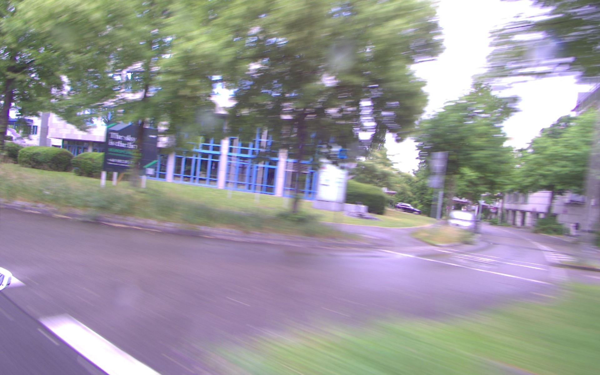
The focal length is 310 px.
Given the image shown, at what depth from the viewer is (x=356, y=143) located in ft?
37.7

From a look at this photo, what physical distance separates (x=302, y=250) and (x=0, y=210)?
9296mm

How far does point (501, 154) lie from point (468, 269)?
9.49 meters

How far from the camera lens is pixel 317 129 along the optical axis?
1185cm

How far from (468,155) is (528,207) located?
137 feet

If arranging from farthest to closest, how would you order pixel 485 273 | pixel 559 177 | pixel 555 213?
1. pixel 555 213
2. pixel 559 177
3. pixel 485 273

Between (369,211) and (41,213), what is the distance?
19.8 metres

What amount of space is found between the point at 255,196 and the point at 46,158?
1839cm

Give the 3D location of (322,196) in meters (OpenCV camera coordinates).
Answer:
(1.53, 0.07, 22.10)

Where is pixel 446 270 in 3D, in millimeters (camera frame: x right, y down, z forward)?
(3974, 1975, 8473)

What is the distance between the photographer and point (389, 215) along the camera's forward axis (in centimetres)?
2657

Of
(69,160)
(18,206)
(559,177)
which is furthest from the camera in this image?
(69,160)

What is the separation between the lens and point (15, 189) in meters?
10.4

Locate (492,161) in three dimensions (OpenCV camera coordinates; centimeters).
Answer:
(946, -163, 1527)

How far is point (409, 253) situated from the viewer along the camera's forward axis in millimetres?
10582

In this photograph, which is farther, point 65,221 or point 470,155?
point 470,155

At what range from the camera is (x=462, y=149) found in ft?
53.4

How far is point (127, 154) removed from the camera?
19.5m

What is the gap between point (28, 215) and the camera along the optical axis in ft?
29.9

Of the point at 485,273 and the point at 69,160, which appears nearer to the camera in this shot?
the point at 485,273

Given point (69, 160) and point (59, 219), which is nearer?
point (59, 219)

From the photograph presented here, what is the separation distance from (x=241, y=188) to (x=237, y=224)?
64.9ft

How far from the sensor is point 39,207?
386 inches
